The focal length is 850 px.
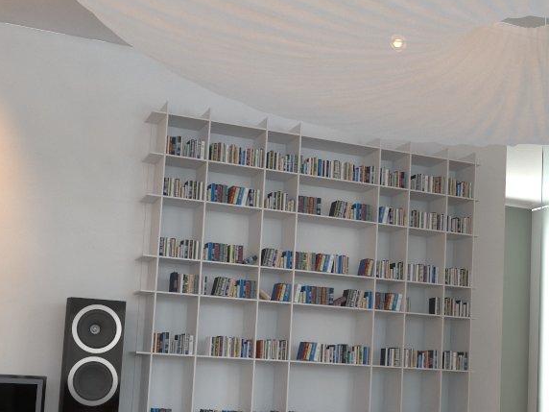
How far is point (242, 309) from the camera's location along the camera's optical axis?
4890mm

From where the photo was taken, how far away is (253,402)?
4.82 metres

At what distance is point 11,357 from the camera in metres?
4.41

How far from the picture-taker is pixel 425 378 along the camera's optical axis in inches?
203

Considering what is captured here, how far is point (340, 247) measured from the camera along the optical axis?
5169 millimetres

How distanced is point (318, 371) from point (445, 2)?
13.5ft

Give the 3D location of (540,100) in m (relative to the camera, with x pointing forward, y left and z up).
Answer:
(1.39, -0.43, 0.17)

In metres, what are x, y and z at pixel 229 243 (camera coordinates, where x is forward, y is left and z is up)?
(4.93, 0.26, -0.22)

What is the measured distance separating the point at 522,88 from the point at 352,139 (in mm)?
3954

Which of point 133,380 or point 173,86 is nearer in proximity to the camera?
point 133,380

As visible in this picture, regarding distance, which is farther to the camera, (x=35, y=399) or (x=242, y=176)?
(x=242, y=176)

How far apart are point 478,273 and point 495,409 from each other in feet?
2.93

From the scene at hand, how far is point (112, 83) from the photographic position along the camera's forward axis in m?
4.86

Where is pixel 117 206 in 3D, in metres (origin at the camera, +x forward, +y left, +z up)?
(4.74, 0.87, -0.01)

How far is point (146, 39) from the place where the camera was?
136cm

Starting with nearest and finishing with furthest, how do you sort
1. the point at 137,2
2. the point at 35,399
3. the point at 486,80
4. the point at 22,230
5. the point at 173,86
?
the point at 137,2 < the point at 486,80 < the point at 35,399 < the point at 22,230 < the point at 173,86

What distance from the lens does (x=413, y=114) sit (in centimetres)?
147

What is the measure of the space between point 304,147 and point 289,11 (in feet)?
13.4

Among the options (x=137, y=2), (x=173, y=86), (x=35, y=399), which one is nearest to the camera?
(x=137, y=2)

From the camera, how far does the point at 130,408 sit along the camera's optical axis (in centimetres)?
457

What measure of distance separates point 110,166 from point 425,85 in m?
3.60

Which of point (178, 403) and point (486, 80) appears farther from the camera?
point (178, 403)

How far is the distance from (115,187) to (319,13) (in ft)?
12.4
